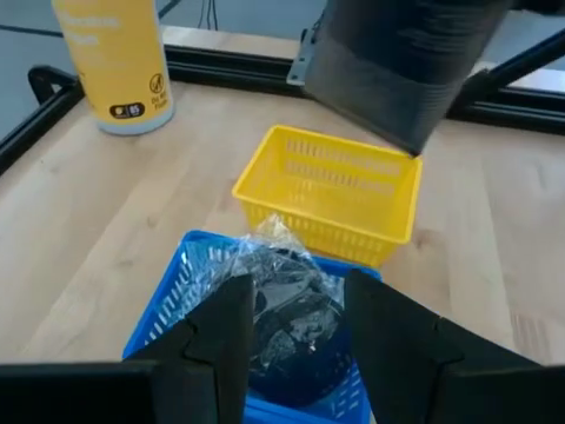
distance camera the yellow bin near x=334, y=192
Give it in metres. Estimated at 0.405 m.
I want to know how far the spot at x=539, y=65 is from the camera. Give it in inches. 17.5 in from the camera.
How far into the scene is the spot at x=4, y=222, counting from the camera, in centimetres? Its depth is about 37.0 cm.
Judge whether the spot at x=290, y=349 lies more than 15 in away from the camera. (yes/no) No
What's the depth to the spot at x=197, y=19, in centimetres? It's about 281.3 cm away.
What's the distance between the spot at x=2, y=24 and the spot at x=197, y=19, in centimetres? 146.2 cm
